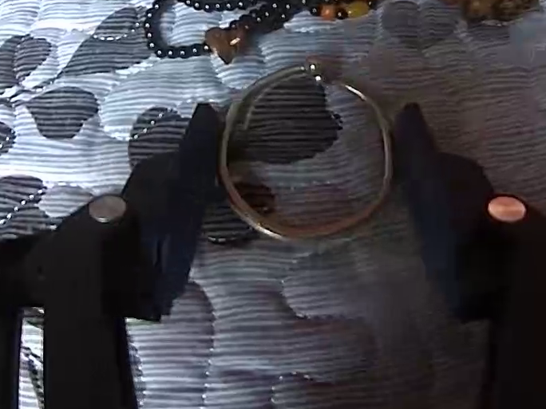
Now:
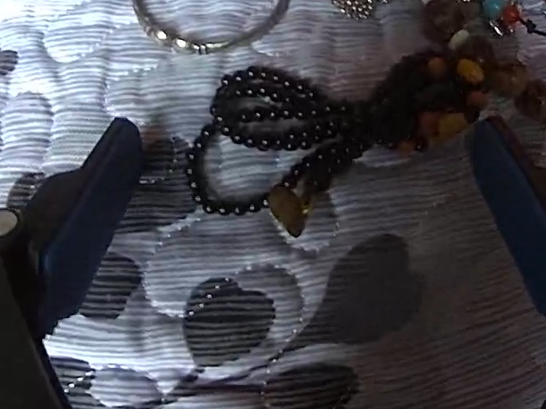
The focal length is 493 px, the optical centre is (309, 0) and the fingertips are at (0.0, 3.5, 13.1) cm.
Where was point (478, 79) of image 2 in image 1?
out of view
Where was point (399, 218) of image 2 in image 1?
[320, 67]
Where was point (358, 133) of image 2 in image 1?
out of view
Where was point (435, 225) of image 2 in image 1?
[351, 75]
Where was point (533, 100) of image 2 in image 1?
out of view
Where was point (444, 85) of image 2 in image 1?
out of view
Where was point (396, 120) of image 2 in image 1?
out of view
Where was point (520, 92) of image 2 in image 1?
out of view
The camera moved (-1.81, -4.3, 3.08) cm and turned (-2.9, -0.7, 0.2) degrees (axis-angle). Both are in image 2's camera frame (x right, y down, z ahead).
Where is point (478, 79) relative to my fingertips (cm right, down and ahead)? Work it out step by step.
Match in image 1: out of view, so can't triangulate
Depth by eye ≈ 12.5 cm
Right of the camera ≈ 4.5 cm
Down from the camera ≈ 2.1 cm
Offset = (right, down, depth) − fingertips = (4.5, 2.1, 12.5) − (0.0, 3.5, 13.1) = (4.5, -1.4, -0.6) cm
Would the fingertips close on that exact spot? maybe
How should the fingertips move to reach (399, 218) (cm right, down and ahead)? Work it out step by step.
Match in image 1: (320, 67)
Lens distortion: too large to triangulate
Depth by eye ≈ 11.5 cm
Right of the camera ≈ 2.3 cm
Down from the camera ≈ 5.5 cm
Offset = (right, down, depth) − fingertips = (2.3, 5.5, 11.5) − (0.0, 3.5, 13.1) = (2.3, 2.0, -1.6) cm
Would the fingertips close on that exact spot? maybe
